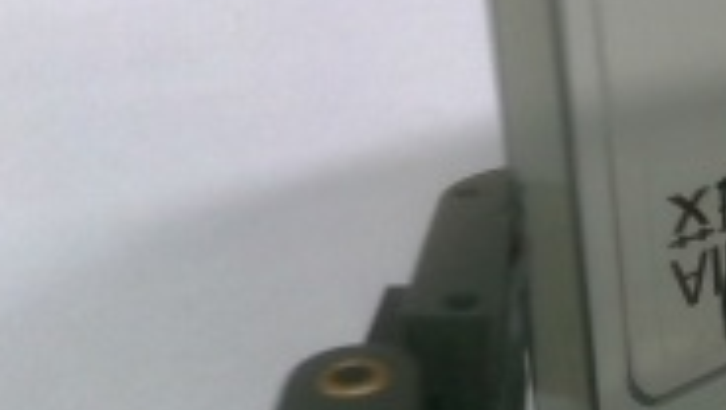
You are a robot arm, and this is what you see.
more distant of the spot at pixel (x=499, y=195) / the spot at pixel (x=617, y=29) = The spot at pixel (x=617, y=29)
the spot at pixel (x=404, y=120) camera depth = 16.9 cm
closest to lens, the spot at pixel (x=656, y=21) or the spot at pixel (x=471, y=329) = The spot at pixel (x=471, y=329)
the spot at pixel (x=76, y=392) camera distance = 12.7 cm
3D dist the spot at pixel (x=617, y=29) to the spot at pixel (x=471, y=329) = 8.1 cm
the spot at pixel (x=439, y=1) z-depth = 19.2 cm
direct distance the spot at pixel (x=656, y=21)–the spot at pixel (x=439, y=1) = 6.1 cm
